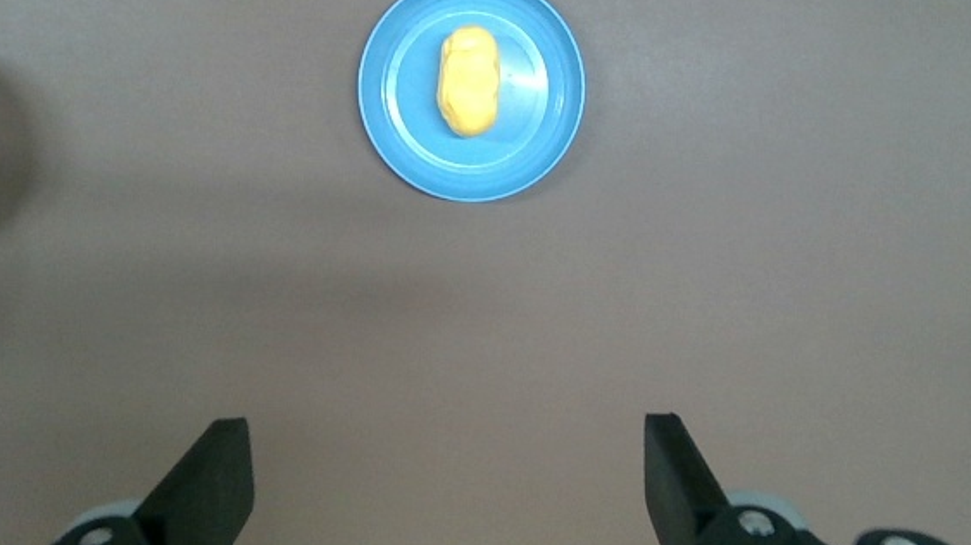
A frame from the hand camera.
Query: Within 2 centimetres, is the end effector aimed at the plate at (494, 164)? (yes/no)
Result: No.
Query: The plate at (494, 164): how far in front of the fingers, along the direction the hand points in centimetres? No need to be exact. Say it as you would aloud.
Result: Forty-four centimetres.
